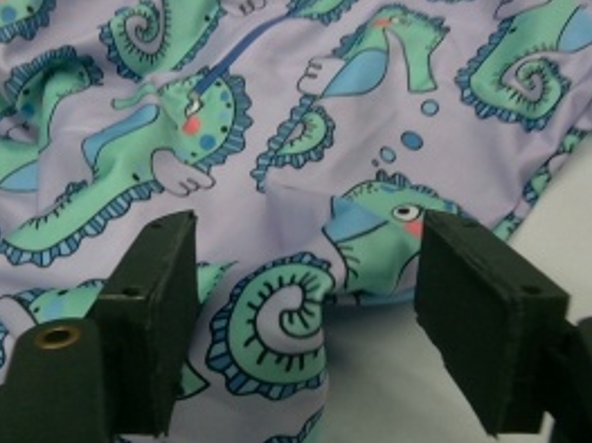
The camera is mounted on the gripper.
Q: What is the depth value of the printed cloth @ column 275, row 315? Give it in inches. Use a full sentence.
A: The printed cloth @ column 275, row 315 lies at roughly 3.6 in from the camera.
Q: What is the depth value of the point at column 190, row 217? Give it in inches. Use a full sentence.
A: The point at column 190, row 217 lies at roughly 4.3 in from the camera.
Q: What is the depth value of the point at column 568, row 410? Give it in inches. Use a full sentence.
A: The point at column 568, row 410 lies at roughly 2.7 in from the camera.
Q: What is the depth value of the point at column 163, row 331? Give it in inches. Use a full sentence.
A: The point at column 163, row 331 lies at roughly 2.9 in from the camera.
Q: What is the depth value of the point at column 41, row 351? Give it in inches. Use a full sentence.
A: The point at column 41, row 351 lies at roughly 2.5 in from the camera.
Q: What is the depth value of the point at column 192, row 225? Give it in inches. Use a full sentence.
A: The point at column 192, row 225 lies at roughly 4.1 in from the camera.
